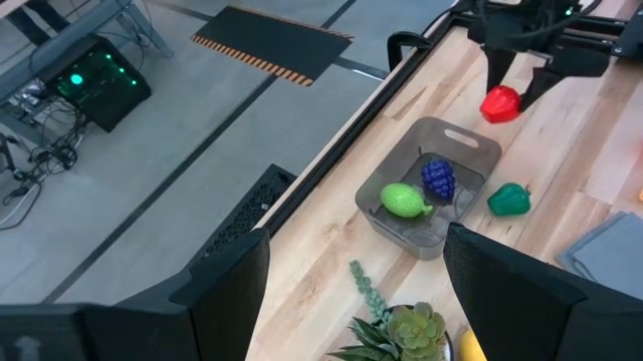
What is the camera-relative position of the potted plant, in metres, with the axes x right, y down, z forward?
(0.092, 0.174, 0.370)
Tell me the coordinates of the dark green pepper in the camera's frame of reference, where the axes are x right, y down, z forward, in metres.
(0.259, 0.026, 0.458)
